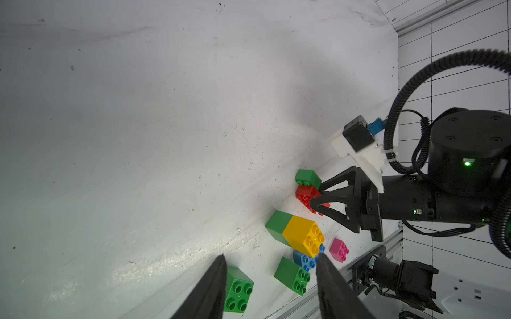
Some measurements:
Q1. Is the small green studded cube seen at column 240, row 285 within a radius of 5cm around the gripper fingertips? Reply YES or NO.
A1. NO

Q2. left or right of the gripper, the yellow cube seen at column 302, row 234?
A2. right

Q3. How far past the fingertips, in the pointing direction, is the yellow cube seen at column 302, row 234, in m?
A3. 0.101m

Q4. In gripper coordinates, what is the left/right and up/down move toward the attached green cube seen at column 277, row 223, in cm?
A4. right 2.0cm and down 11.0cm

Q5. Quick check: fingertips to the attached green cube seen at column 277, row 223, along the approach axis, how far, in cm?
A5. 13.6cm

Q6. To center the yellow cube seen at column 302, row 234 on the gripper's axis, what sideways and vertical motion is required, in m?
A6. right 0.048m and down 0.092m

